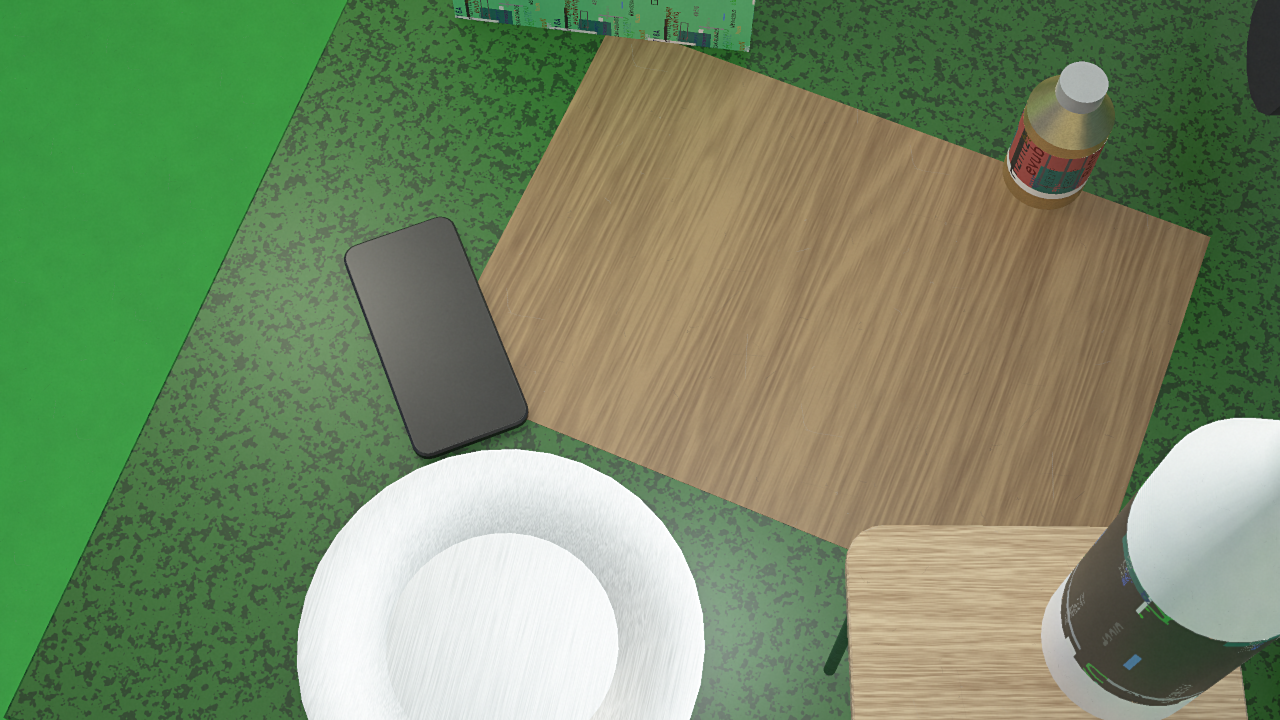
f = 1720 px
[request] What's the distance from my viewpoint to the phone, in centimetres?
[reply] 111.0 cm.
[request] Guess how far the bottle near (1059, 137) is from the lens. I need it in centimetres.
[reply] 108.4 cm.
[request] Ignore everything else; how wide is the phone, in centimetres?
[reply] 7.7 cm.
